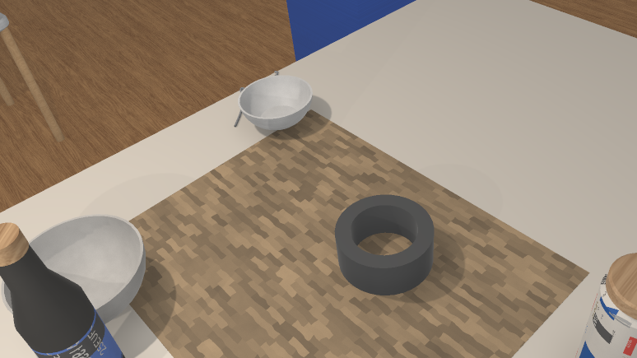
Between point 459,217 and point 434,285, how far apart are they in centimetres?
10.9

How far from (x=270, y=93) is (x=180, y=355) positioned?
45.0 centimetres

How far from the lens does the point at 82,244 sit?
726mm

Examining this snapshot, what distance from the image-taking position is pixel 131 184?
0.846 m

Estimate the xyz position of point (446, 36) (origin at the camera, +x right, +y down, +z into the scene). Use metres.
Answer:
(0.227, -0.252, 1.049)

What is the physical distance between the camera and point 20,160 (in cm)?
204.6

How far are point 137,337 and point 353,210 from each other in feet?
0.910

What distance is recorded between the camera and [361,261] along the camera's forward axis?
63.5 cm

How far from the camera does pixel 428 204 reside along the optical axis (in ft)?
2.468

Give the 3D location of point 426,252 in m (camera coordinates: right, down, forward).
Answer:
(0.117, 0.079, 0.639)

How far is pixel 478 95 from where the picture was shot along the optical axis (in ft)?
2.990

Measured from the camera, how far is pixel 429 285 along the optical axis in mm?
660

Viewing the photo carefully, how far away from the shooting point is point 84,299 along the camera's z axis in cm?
52.4

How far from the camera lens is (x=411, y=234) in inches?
27.60

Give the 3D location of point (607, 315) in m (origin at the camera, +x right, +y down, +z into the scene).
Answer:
(0.234, 0.111, 0.475)
